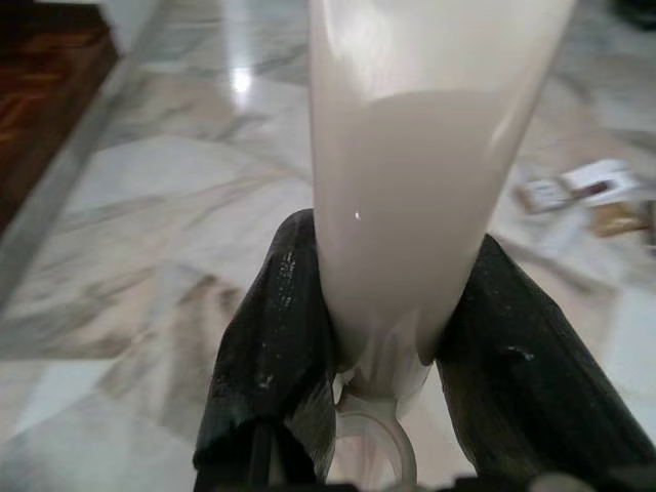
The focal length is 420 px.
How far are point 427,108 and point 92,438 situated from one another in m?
0.943

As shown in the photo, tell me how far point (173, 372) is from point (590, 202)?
105.8 cm

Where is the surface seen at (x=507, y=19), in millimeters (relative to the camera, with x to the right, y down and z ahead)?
(28, -35, 65)

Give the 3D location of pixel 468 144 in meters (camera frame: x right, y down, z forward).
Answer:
(0.025, -0.018, 0.075)

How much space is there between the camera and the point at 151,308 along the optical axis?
35.05 inches

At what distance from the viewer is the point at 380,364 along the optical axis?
7.0 centimetres

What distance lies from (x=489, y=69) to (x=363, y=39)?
0.071 feet

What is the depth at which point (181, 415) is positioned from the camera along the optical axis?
79.0 centimetres

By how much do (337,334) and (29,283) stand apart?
109.8 cm

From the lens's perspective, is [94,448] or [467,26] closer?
[467,26]

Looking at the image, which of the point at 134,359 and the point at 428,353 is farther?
the point at 134,359

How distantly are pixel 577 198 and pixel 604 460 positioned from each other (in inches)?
45.56

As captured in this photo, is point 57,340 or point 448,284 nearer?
point 448,284

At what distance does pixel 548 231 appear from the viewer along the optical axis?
39.78 inches

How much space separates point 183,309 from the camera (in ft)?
2.909

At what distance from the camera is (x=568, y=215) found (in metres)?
1.029

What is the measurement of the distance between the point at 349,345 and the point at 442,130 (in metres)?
0.041

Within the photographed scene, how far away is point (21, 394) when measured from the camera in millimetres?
820

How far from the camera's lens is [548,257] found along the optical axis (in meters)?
0.958

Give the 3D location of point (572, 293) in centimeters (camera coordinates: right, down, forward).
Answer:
(53.0, 11.3, 89.7)

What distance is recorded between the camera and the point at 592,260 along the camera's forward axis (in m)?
0.954
